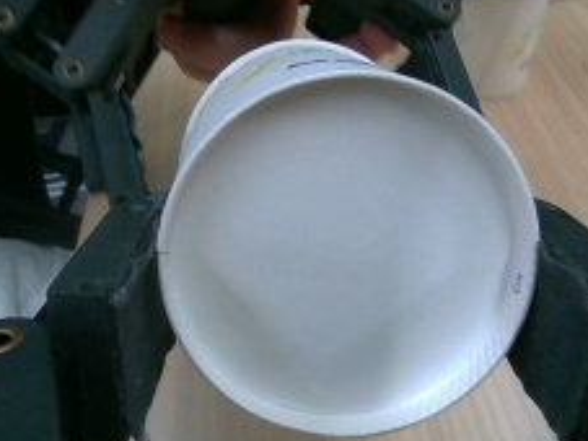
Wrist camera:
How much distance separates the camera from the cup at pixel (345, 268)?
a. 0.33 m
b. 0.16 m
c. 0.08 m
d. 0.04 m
c

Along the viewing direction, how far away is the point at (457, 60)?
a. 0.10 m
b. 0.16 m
b

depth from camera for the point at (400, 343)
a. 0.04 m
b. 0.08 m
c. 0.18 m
b

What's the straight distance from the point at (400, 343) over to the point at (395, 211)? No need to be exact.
0.02 m.

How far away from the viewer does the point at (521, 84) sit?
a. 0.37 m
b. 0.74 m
a

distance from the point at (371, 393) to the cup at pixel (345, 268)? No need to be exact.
0.02 m.

